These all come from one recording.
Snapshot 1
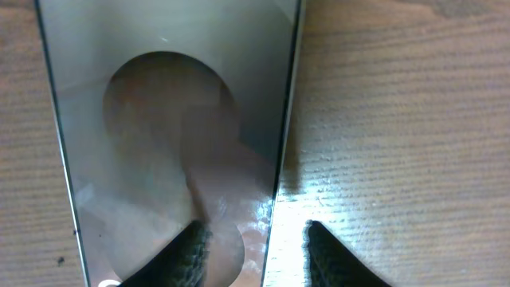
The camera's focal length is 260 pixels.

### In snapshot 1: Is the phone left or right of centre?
left

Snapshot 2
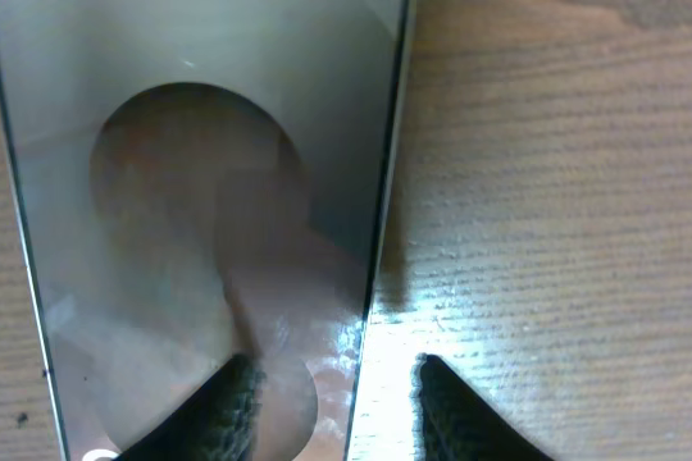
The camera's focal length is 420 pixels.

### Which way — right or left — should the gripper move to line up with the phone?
left

